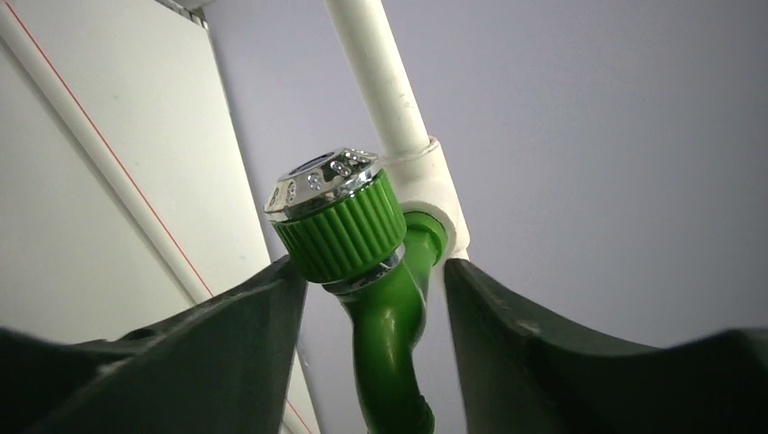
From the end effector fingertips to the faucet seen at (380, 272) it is 3 centimetres.
